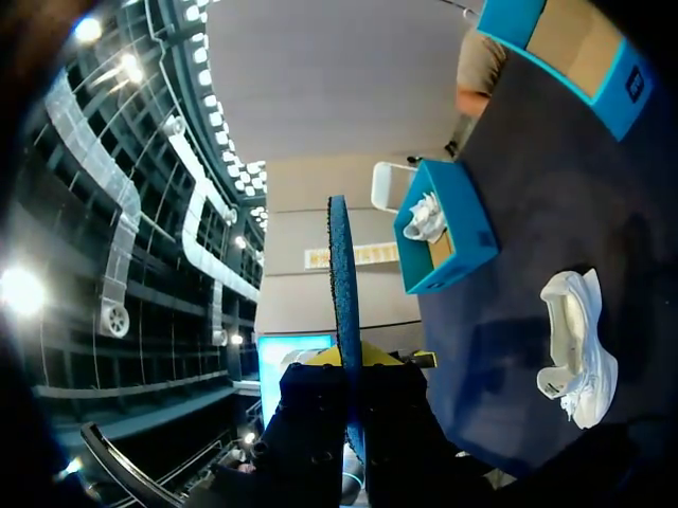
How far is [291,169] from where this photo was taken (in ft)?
6.98

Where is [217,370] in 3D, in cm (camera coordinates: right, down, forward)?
(-441.6, 358.4, 557.9)

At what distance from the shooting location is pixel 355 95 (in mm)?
1164

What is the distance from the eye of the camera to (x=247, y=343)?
22.154 ft

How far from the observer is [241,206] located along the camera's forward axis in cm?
672.5

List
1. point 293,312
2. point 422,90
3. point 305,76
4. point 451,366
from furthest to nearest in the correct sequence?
point 293,312 > point 422,90 > point 305,76 > point 451,366

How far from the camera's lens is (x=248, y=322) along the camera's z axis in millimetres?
6987

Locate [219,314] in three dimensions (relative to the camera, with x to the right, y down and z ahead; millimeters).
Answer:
(-3896, 1584, 5495)

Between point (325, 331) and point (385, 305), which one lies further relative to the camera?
point (385, 305)

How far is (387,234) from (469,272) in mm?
1985

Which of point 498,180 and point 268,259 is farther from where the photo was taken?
point 268,259

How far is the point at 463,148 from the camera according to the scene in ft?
1.85

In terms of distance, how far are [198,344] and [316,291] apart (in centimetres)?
560.9

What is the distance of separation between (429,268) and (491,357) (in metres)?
0.43

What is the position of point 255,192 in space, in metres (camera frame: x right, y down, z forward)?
(-3.158, -2.191, 6.444)

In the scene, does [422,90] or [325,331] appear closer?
[422,90]

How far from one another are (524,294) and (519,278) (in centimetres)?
4.0

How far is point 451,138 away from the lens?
1.58 meters

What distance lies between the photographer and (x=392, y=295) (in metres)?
2.21

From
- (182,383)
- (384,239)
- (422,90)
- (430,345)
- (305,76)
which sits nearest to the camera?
(430,345)

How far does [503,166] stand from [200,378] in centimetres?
761.0

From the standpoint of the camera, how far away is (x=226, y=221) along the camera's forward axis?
6141 mm

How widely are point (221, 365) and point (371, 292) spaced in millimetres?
6408
